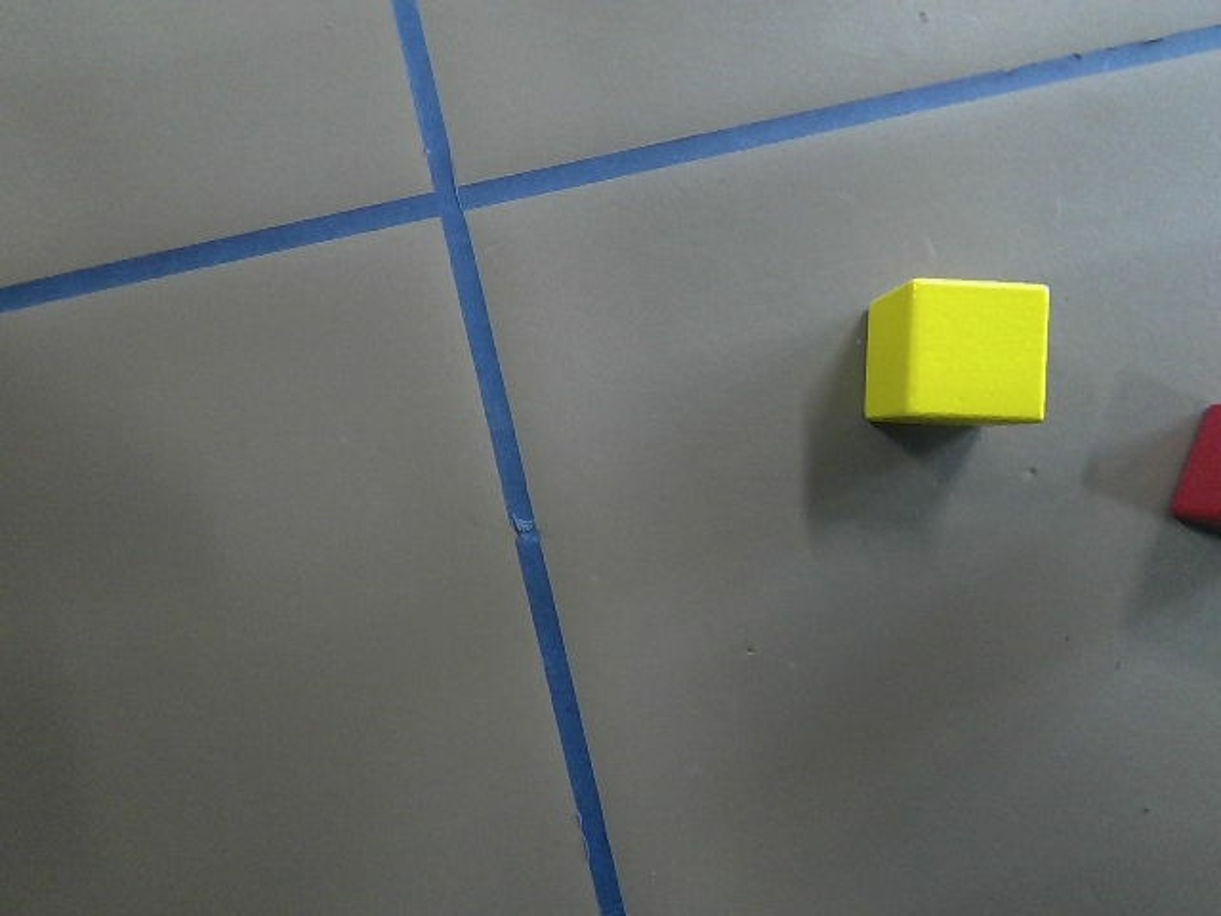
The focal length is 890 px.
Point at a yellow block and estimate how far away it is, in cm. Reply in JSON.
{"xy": [956, 344], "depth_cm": 31.2}
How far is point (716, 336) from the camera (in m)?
0.358
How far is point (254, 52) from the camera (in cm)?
35.2
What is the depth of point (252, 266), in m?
0.351
